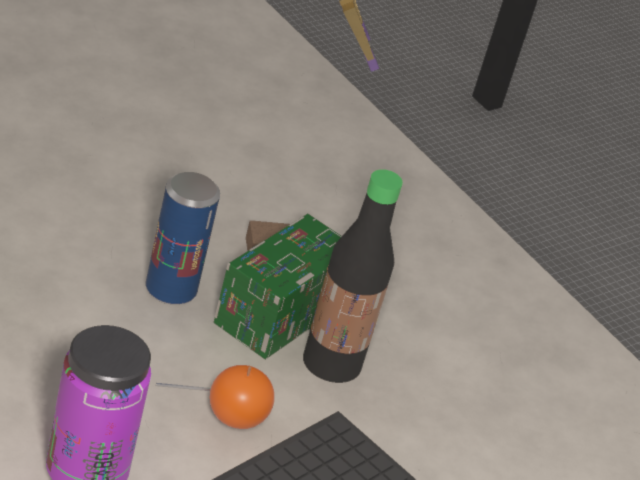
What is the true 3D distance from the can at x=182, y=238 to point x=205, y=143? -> That's roughly 0.30 meters.
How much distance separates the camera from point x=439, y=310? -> Around 2.03 meters.
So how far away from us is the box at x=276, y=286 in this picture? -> Looks like 1.88 meters.
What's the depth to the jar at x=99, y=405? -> The jar at x=99, y=405 sits about 1.65 meters away.
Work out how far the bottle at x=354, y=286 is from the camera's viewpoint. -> 1.84 meters or so.
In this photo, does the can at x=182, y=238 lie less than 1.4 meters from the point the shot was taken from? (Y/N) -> N
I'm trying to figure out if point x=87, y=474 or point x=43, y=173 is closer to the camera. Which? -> Point x=87, y=474 is nearer.
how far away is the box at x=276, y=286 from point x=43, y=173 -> Estimated: 0.33 meters.
